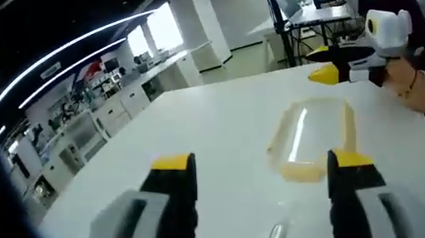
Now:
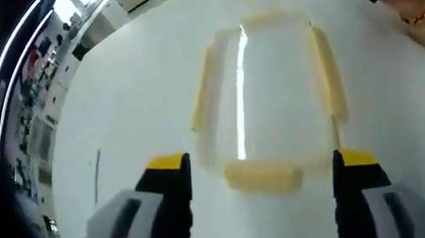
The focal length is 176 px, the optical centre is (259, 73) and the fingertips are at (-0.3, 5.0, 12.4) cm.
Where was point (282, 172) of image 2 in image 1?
[310, 169]
